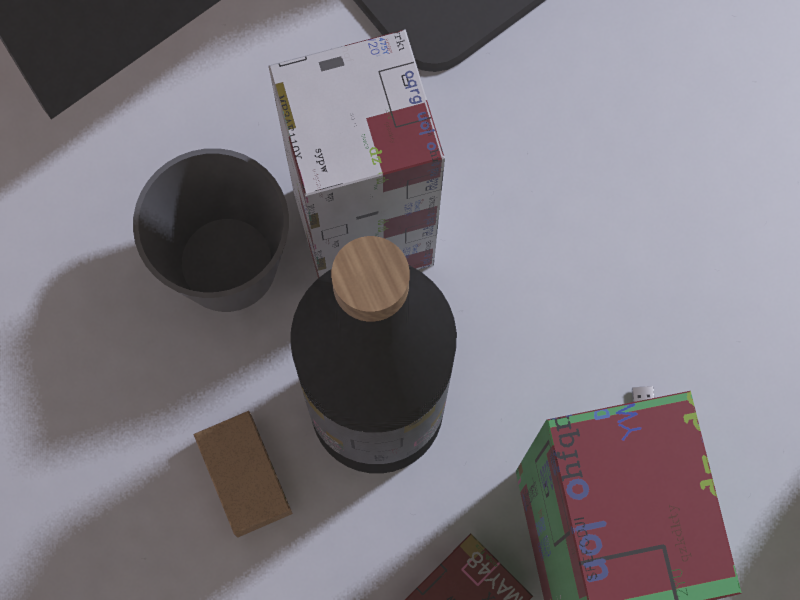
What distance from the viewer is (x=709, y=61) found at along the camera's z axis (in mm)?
940

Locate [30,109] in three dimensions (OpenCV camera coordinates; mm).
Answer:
(-221, -114, 930)

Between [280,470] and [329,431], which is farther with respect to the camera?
[280,470]

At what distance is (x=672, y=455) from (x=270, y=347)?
0.281m

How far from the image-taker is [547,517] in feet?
2.535

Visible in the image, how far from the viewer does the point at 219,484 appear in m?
0.855

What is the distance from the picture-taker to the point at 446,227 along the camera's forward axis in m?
0.914

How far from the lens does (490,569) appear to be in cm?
83.0

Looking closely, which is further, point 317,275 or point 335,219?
point 317,275

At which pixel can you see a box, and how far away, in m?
(361,148), 0.722 m

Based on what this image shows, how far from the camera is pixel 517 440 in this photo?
2.902 ft

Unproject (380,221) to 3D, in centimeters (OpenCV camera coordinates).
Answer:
(-1.0, -4.0, 79.1)

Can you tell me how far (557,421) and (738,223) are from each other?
0.875 feet

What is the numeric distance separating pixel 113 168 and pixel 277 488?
21.9 cm

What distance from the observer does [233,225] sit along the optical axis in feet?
2.984

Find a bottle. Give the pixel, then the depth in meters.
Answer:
(374, 357), 0.659 meters

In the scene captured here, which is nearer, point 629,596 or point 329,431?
point 629,596

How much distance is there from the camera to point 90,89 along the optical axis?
2.721ft

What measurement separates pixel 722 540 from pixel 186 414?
1.089ft
